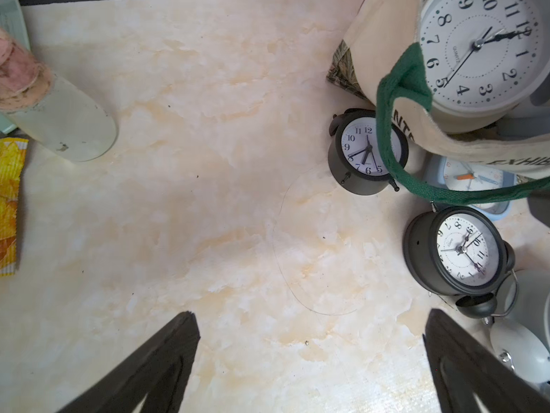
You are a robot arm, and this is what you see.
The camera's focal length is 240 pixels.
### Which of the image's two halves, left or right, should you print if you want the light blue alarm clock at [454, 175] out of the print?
Left

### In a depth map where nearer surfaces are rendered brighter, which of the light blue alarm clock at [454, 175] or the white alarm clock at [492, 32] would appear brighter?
The white alarm clock

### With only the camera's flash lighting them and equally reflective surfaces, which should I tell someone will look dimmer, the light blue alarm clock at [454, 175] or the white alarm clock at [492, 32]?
The light blue alarm clock

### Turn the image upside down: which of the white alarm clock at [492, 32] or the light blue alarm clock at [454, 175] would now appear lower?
The white alarm clock

